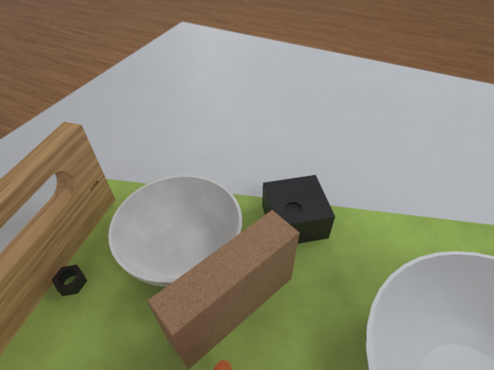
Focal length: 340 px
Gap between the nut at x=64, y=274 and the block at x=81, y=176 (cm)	0.5
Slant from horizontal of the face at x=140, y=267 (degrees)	47
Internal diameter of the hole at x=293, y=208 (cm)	1.8
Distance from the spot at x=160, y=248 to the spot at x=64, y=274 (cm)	9.6
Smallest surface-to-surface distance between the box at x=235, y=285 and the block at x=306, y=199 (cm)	1.4
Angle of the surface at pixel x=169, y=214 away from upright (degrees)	54
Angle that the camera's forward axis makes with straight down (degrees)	43
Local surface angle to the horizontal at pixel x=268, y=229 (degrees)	0
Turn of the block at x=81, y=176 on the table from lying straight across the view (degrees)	73
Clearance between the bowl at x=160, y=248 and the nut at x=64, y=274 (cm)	4.2
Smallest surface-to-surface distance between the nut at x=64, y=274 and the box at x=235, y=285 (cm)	10.6
